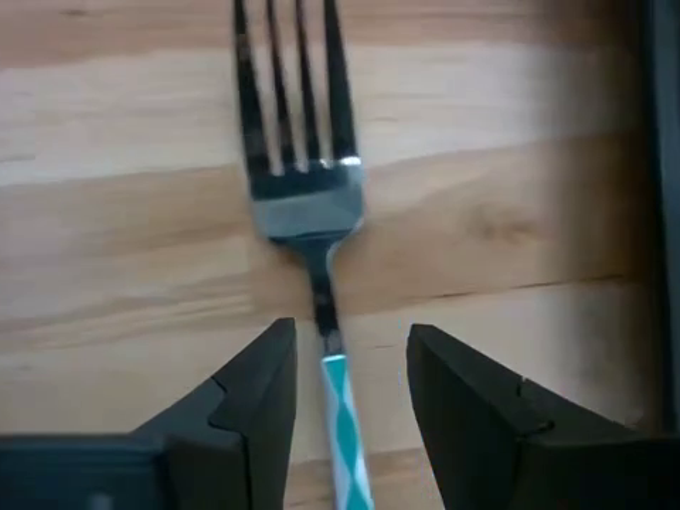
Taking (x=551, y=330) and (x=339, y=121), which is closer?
(x=339, y=121)

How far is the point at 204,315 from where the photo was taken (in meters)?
0.12

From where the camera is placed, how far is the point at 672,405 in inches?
5.04

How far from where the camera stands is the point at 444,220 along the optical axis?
12.4 centimetres

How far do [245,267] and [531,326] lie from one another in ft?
0.27

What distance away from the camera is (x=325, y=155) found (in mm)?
115

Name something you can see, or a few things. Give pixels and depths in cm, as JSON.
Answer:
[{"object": "fork", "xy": [305, 186], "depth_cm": 11.6}]

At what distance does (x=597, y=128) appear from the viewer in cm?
12.2

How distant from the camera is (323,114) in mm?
114

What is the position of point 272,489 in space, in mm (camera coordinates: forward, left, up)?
(76, 11, -39)

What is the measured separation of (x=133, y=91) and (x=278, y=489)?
0.10m

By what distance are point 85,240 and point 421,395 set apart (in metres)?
0.09

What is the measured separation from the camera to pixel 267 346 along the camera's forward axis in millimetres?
88

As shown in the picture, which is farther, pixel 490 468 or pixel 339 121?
pixel 339 121

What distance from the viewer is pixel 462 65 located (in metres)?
0.12

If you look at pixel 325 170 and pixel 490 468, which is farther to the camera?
pixel 325 170

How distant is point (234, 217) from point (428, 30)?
0.07 m

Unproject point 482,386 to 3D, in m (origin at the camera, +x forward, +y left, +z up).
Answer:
(0.073, -0.022, -0.021)
